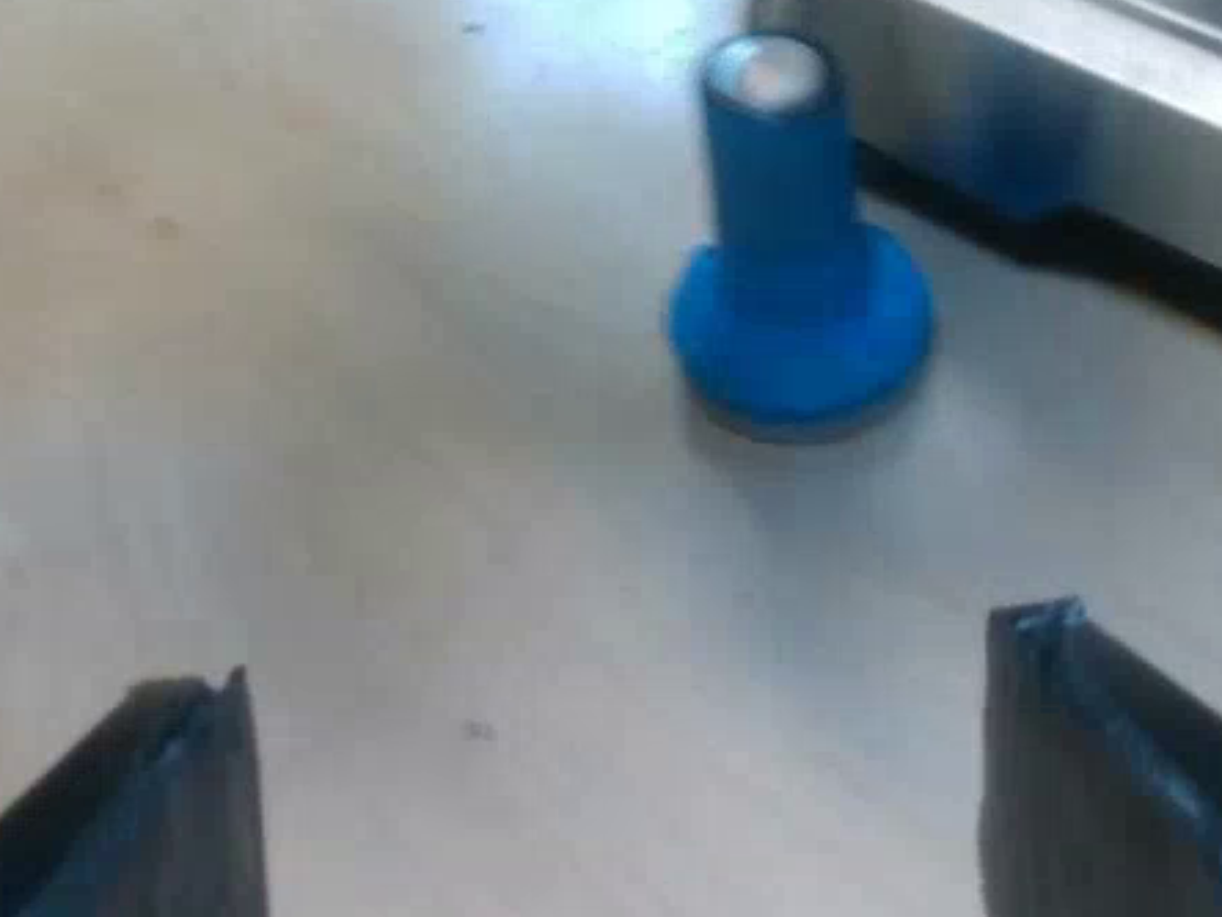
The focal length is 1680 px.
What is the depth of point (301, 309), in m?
0.361
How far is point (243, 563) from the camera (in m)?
0.320
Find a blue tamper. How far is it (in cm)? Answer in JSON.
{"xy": [796, 285], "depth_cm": 30.3}
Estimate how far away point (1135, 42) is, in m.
0.293
